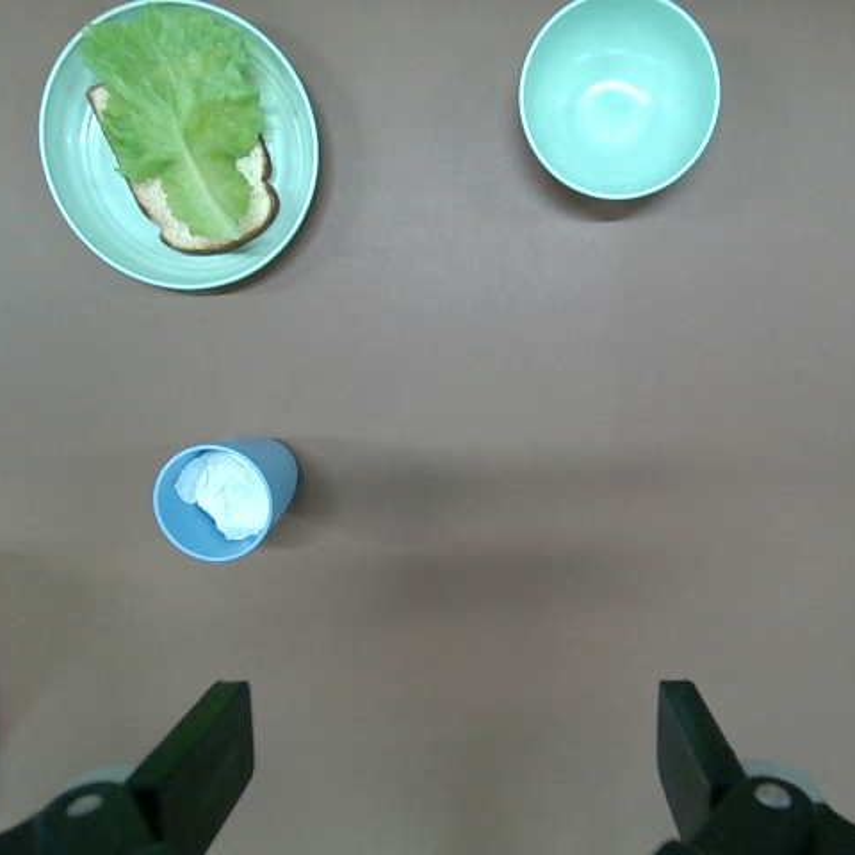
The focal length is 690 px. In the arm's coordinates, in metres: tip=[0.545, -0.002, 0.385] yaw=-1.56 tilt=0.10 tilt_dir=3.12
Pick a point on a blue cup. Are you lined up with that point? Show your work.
Blue cup: at (187, 526)
Where the gripper would land: (489, 421)
Gap right in the picture ≈ -0.212 m
Gap up in the picture ≈ -0.057 m
Picture right, in the arm's axes = (cos(yaw), sin(yaw)) = (cos(-1.56), sin(-1.56)) = (0.011, -1.000)
Picture up, in the arm's axes = (-sin(yaw), cos(yaw)) = (1.000, 0.011)
Move = gap right * picture right + gap up * picture up = -0.212 * (0.011, -1.000) + (-0.057) * (1.000, 0.011) = (-0.059, 0.211) m
Target = tip + move = (0.545, -0.002) + (-0.059, 0.211) = (0.486, 0.209) m
Length of the move = sqrt((-0.059)^2 + 0.211^2) = 0.219 m
Lined up (within 0.02 m)? 0.219 >= 0.02, so no
